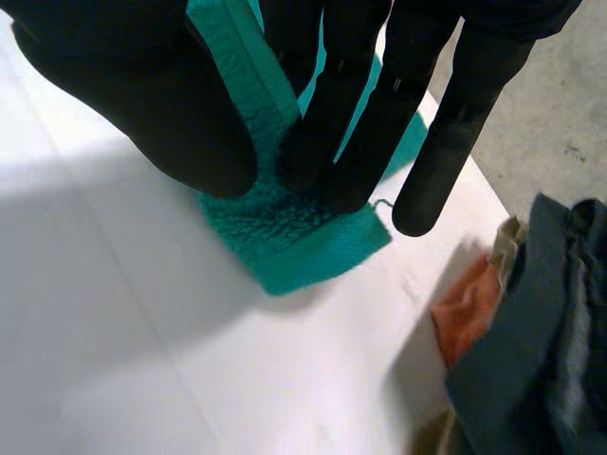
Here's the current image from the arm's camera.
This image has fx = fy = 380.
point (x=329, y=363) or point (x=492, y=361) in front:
Point (x=492, y=361)
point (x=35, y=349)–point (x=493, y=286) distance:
0.261 meters
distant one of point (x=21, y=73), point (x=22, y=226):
Point (x=21, y=73)
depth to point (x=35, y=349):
0.098 meters
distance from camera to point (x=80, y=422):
0.097 meters
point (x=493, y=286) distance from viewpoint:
0.259 meters
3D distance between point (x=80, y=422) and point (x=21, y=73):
0.119 meters
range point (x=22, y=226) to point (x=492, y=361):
0.163 meters
